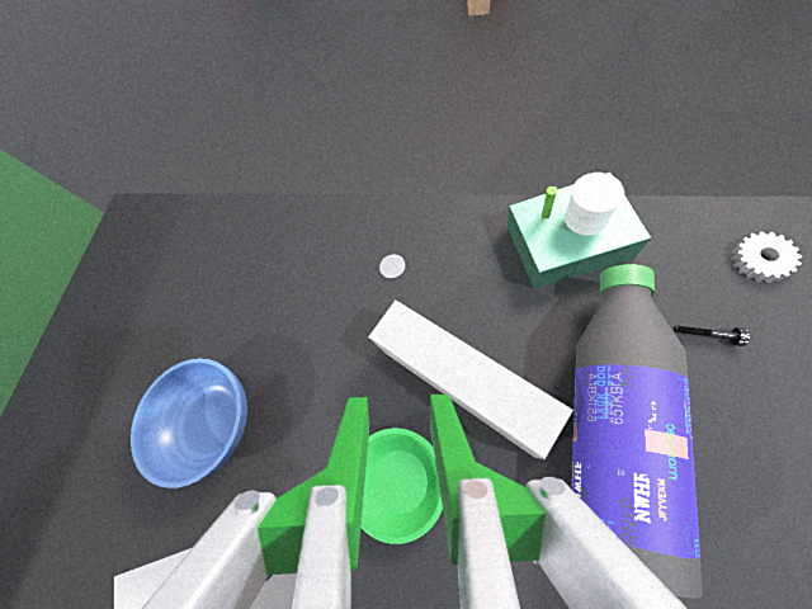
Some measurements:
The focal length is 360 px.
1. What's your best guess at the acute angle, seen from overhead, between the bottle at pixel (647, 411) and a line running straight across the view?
Approx. 79°
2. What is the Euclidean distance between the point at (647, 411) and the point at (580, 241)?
Approx. 5 inches
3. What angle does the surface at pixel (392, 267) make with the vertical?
Approx. 90°
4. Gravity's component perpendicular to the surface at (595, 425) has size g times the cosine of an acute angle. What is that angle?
Approx. 50°
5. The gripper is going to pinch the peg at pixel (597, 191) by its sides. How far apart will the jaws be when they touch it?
Approx. 1 inch
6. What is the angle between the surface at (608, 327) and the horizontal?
Approx. 46°
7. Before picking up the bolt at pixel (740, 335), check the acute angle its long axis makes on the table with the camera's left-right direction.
Approx. 12°
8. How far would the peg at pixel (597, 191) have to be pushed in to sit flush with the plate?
Approx. 1 inch
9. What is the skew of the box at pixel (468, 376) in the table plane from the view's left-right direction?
Approx. 36°
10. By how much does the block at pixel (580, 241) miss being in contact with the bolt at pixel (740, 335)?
Approx. 2 inches
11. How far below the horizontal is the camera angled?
Approx. 66°
